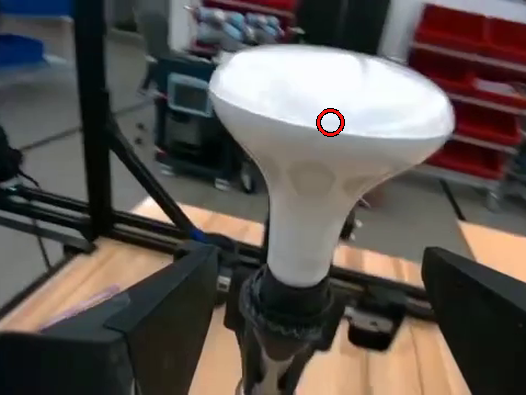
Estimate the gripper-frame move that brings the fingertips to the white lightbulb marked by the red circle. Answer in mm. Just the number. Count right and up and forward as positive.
+3, +39, +20

